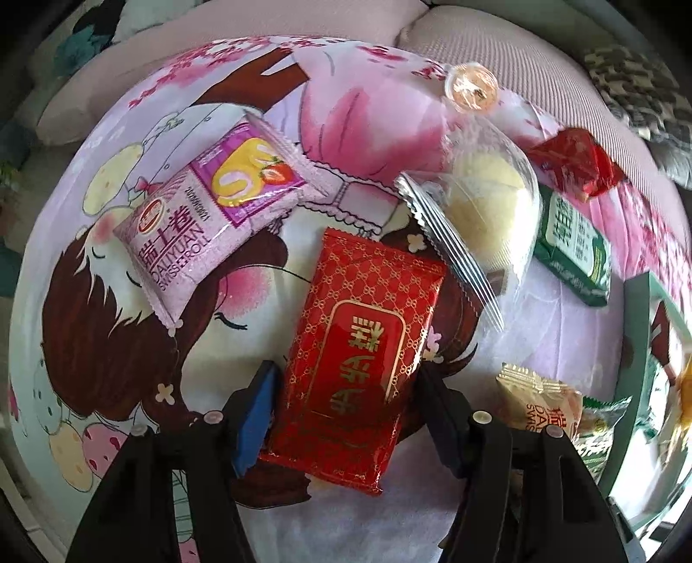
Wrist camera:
Loading items starting from the right side of the image, is the purple snack packet at (253, 176) loaded after or before the red snack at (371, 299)?
after

In the camera image, is it false that the purple snack packet at (253, 176) isn't on the red snack's left?
yes

Reading the photo row by row from the top, which of the red snack or the purple snack packet at (253, 176) would you reach first?
the purple snack packet

